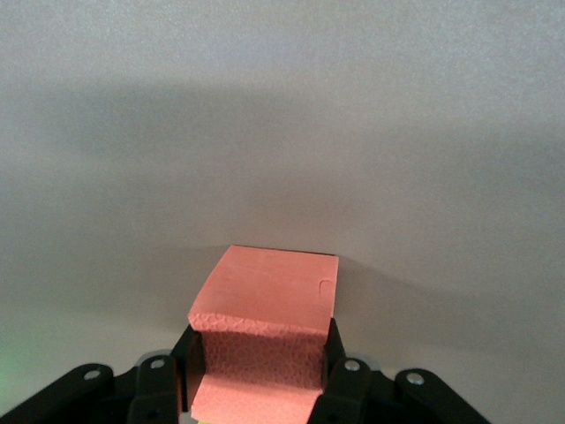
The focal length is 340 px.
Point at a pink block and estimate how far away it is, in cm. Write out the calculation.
Location: (261, 311)
Opposite edges: (201, 332), (323, 344)
Apparent size = sqrt((323 - 201)^2 + (344 - 332)^2) = 123 px
Physical size: about 5.0 cm
Distance from the camera = focal length * physical size / apparent size = 340 * 5.0 / 123 = 13.8 cm
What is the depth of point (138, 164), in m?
0.18
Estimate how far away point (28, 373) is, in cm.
26.2
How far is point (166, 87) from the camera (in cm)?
16.1
